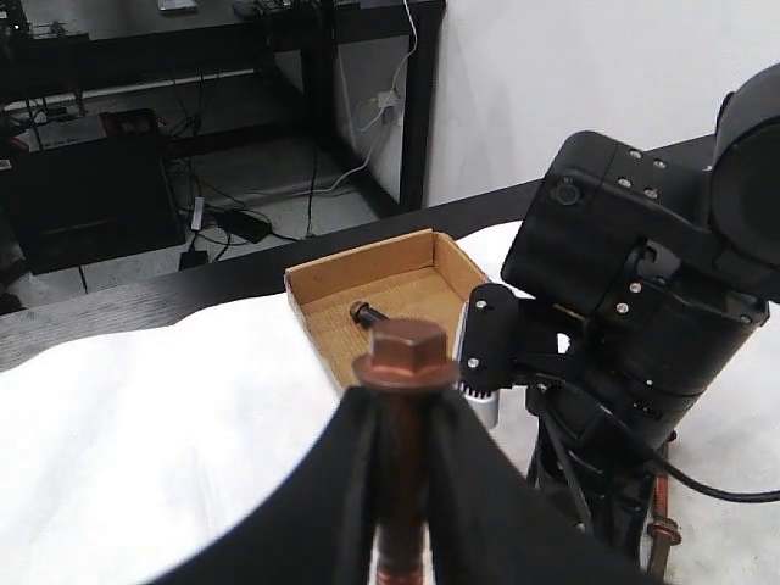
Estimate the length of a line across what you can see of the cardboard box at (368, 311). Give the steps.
Actual size ≈ 16.4 cm
Edge pixels: (307, 333), (483, 272)
Size in the image = √((483 − 307)² + (333 − 272)²) = 186 px
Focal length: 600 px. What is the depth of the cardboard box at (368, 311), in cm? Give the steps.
Depth = focal length × actual size ÷ size in the image = 600 × 16.4 ÷ 186 = 52.9 cm
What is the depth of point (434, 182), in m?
1.575
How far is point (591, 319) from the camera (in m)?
0.275
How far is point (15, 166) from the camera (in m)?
1.515
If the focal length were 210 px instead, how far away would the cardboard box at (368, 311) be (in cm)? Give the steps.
Depth = focal length × actual size ÷ size in the image = 210 × 16.4 ÷ 186 = 18.5 cm
